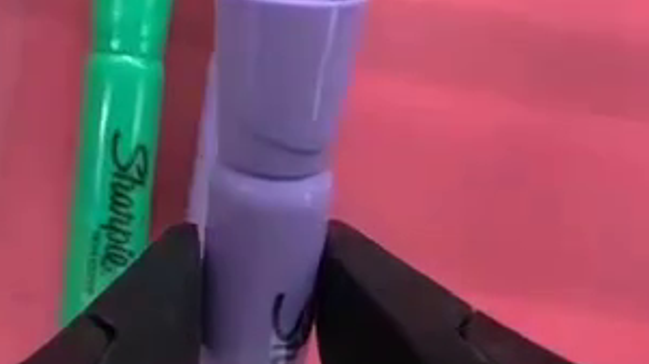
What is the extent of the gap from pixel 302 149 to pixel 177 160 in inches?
2.86

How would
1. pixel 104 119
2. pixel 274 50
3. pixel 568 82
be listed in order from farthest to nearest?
1. pixel 568 82
2. pixel 104 119
3. pixel 274 50

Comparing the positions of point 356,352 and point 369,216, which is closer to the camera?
point 356,352

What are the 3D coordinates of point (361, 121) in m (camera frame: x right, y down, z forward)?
(0.007, -0.014, 0.158)

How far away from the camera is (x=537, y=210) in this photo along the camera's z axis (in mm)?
165

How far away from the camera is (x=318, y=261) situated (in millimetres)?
97

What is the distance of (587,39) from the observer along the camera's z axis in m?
0.159

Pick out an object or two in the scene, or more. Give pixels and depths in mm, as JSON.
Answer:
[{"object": "green marker", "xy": [119, 151], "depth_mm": 140}, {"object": "purple marker", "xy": [261, 151], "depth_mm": 89}]

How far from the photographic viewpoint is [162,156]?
0.155 meters

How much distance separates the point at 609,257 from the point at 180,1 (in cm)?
11.0

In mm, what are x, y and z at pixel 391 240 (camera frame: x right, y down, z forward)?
(14, 13, 164)

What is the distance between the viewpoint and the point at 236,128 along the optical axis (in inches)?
3.52

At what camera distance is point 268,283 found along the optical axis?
94mm

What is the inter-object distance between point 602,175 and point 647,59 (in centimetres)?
2.6

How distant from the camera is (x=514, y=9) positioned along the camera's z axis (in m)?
0.156

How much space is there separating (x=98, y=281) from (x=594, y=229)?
10.8 centimetres

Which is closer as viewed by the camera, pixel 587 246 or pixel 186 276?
pixel 186 276

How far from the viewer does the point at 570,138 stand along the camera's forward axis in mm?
162
